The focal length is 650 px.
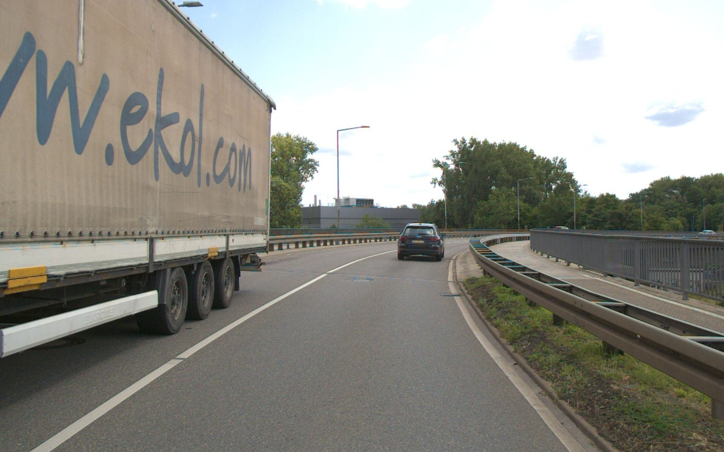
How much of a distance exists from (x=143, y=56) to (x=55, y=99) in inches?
82.2

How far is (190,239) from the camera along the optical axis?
28.4 feet

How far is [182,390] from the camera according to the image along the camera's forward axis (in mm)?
6157

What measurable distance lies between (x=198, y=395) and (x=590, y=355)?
3.86m

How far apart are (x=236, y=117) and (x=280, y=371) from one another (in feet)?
18.3

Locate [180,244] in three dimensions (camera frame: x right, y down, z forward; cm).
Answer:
(-231, 22, 825)

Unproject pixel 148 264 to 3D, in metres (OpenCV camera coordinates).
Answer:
(-2.38, 0.41, 7.22)

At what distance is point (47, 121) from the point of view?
5145mm

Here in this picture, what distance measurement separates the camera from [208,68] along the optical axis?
9.59 metres

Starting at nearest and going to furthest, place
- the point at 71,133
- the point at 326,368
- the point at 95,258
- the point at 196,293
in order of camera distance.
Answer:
the point at 71,133, the point at 95,258, the point at 326,368, the point at 196,293

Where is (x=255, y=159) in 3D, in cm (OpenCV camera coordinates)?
(-207, -123, 1258)

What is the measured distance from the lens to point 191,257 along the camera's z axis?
8.73 metres

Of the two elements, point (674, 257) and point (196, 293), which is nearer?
point (196, 293)

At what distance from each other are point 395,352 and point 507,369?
1.43 m

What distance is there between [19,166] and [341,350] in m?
4.30

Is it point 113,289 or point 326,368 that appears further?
point 326,368

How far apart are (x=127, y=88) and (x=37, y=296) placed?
251 cm

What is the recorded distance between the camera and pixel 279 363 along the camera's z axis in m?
7.30

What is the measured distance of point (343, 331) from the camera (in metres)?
9.33

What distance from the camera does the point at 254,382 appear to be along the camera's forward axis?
6.58 m

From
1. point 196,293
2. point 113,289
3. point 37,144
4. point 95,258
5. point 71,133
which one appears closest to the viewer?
point 37,144

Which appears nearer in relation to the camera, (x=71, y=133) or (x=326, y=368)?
(x=71, y=133)

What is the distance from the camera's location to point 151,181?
7362 millimetres
